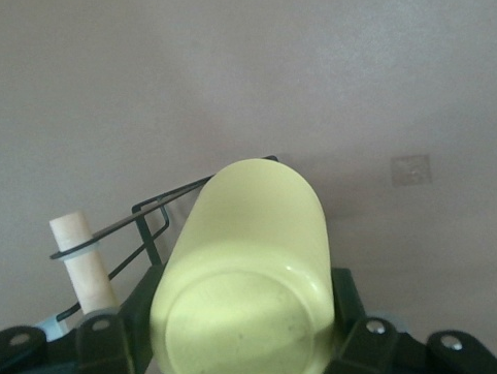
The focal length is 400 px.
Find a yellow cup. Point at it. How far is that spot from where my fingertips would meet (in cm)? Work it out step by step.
Where the fingertips would meet: pixel (252, 286), depth ≈ 16.4 cm
Yellow cup: pixel (242, 309), depth ≈ 11.9 cm
Forward = object depth - fingertip depth = 11.9 - 16.4 = -4.5 cm
Right of the fingertips ≈ 0.0 cm
Down from the fingertips ≈ -0.9 cm
Straight-line distance = √(forward² + right² + down²) = √((-4.5)² + 0.0² + (-0.9)²) = 4.6 cm
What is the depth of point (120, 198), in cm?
34.6
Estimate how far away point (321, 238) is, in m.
0.155
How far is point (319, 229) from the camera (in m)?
0.161
